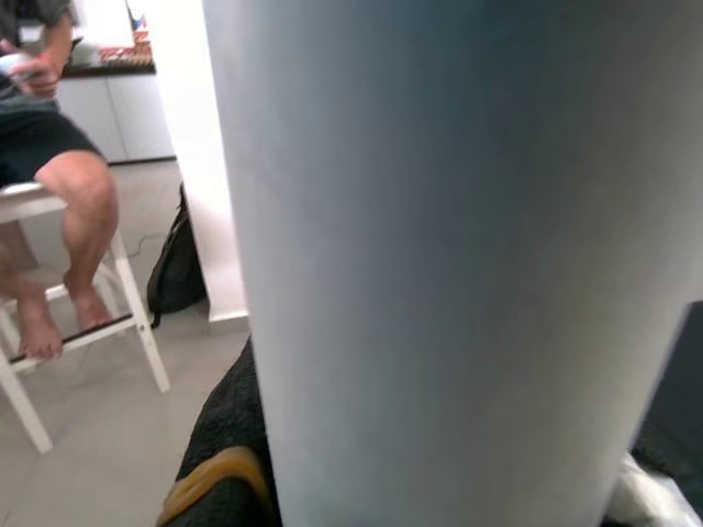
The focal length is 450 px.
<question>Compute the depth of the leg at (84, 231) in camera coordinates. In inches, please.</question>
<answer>Approximately 41.8 in.</answer>
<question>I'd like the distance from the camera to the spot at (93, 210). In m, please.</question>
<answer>Depth: 1.033 m.</answer>
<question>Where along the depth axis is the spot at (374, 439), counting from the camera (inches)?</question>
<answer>Looks like 2.1 in.</answer>
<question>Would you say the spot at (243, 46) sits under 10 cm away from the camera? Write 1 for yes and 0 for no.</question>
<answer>1</answer>
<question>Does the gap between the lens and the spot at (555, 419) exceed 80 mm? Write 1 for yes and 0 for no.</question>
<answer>0</answer>
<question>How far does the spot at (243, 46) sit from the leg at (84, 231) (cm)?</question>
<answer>120.7 cm or so.</answer>
